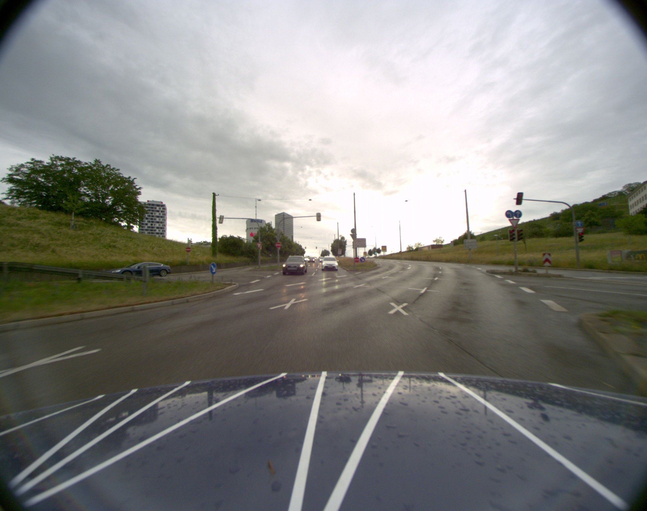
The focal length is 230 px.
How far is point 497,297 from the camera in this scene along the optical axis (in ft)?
29.1

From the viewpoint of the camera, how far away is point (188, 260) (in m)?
26.2

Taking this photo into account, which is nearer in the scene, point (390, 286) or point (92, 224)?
point (390, 286)

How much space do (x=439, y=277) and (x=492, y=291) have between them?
6.99 metres

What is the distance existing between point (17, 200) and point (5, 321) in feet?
135

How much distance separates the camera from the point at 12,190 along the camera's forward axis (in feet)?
92.1

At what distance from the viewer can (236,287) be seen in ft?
37.2

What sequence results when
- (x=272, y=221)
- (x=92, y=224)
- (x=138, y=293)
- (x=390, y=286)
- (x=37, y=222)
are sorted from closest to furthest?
1. (x=138, y=293)
2. (x=390, y=286)
3. (x=37, y=222)
4. (x=92, y=224)
5. (x=272, y=221)

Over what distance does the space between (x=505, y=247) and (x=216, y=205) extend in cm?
6371

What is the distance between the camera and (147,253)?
26048mm

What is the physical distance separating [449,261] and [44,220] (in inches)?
2134

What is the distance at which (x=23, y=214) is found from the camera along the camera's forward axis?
2444 centimetres

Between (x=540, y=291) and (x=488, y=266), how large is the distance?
22.5 m

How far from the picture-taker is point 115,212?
33.3 metres

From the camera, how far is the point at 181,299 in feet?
27.2

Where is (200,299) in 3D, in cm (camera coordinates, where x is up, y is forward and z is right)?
(-153, 836, -459)

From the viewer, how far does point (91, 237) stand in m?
24.6

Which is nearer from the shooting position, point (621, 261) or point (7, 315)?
point (7, 315)

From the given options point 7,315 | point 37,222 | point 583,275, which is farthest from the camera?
point 37,222

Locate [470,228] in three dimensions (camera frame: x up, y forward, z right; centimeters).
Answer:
(480, 3651, 2339)

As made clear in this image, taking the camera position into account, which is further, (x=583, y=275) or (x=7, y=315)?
(x=583, y=275)

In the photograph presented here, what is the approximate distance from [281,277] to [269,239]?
156 feet

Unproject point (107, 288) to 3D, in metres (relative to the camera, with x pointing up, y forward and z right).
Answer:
(-1.18, 8.76, -8.38)
